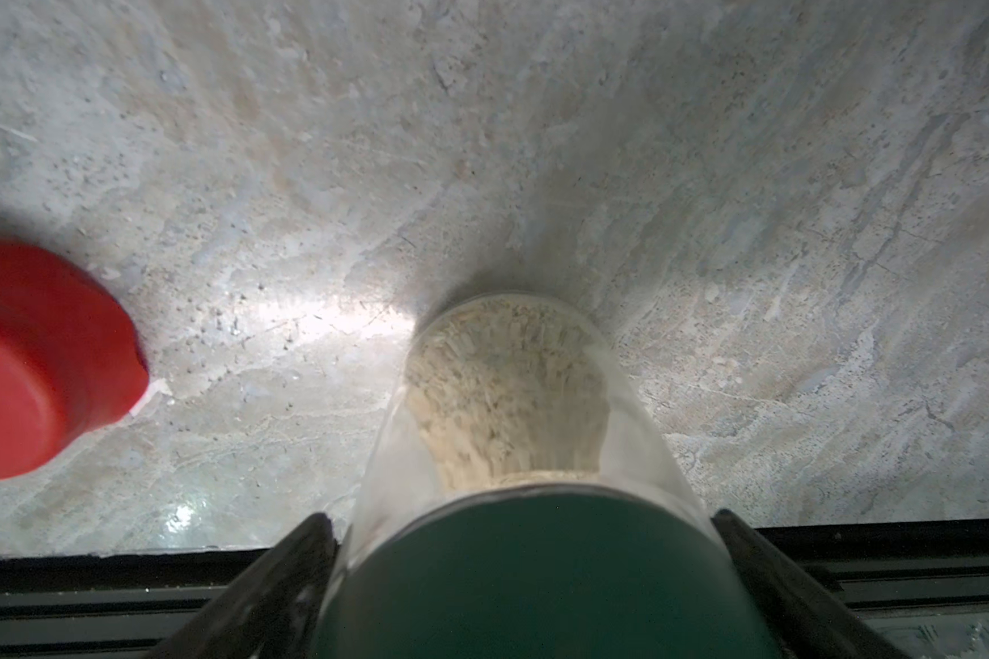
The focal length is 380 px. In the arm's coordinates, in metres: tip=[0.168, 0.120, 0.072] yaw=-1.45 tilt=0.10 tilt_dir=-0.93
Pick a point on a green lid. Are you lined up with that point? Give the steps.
Green lid: at (552, 600)
Spot straight below the gripper: (498, 369)
Offset right in the picture ≈ 0.003 m
Offset up in the picture ≈ 0.030 m, after correcting for the viewing angle (in raw pixels, the point is below the landing spot)
Picture right, in the arm's axes = (cos(yaw), sin(yaw)) = (cos(-1.45), sin(-1.45)) = (0.121, -0.993)
Picture up, in the arm's axes = (-sin(yaw), cos(yaw)) = (0.993, 0.121)
Move = offset right × picture right + offset up × picture up = 0.003 × (0.121, -0.993) + 0.030 × (0.993, 0.121) = (0.030, 0.001) m
New position = tip + move = (0.168, 0.120) + (0.030, 0.001) = (0.198, 0.121) m
Length of the move = √(0.030² + 0.001²) = 0.030 m
Lined up (within 0.02 m)? 0.030 ≥ 0.02, so no
